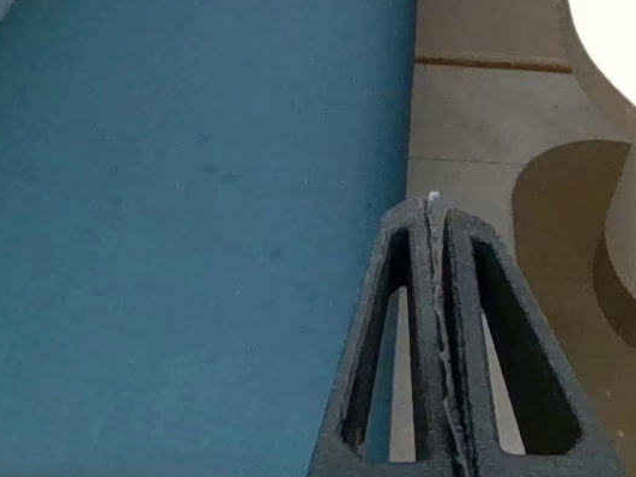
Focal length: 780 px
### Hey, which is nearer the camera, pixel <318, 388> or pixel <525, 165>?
pixel <318, 388>

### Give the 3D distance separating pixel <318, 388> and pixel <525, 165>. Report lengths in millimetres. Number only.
948

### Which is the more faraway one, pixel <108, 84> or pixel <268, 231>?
pixel <108, 84>

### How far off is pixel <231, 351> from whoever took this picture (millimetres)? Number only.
663

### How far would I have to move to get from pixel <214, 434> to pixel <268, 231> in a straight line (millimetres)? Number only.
214

